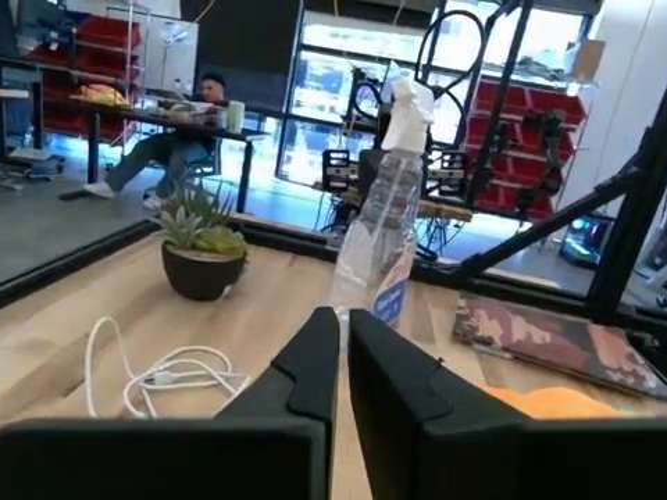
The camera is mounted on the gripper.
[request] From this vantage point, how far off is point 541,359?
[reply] approximately 51.4 centimetres
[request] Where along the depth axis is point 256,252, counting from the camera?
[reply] approximately 72.3 centimetres
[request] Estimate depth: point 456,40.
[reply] approximately 285.0 centimetres
